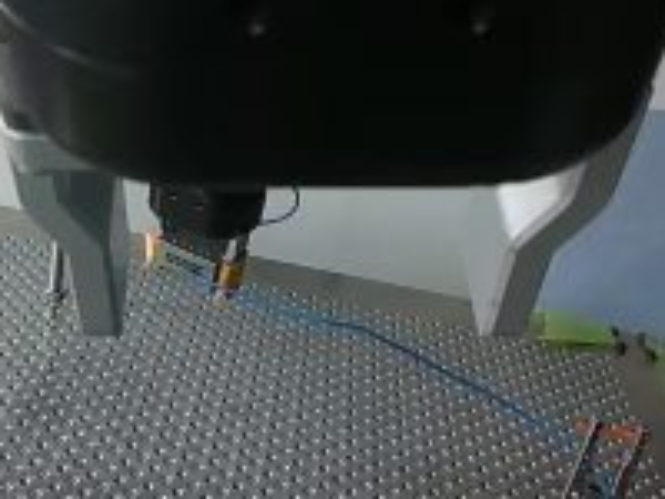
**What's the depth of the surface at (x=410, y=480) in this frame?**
about 74.8 centimeters

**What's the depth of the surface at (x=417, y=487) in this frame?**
about 74.5 centimeters

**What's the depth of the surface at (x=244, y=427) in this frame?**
about 76.1 centimeters

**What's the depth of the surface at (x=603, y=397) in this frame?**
about 92.3 centimeters

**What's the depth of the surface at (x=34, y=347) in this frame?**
about 79.5 centimeters

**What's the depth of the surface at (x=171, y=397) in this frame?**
about 77.5 centimeters

